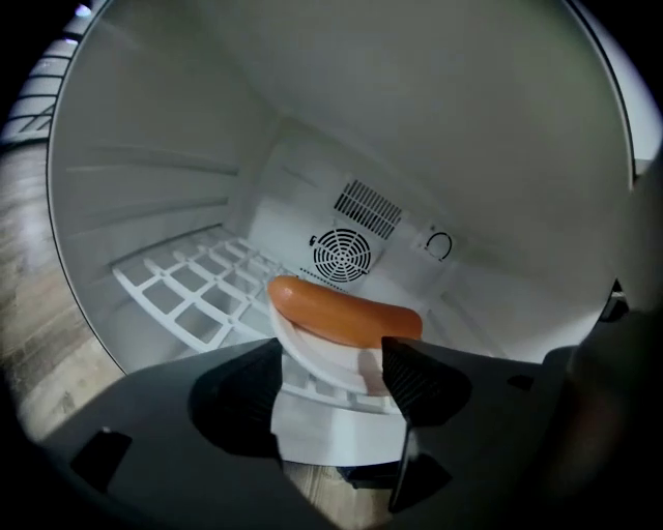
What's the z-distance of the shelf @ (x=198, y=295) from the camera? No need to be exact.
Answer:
10 centimeters
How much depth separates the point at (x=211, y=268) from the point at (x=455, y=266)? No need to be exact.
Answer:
9 centimeters
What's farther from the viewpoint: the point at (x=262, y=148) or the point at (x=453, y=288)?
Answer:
the point at (x=453, y=288)
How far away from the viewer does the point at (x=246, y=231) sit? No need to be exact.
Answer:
21 centimeters
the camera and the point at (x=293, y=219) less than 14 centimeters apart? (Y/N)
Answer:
N
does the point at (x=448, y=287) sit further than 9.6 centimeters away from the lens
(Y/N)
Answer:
Y
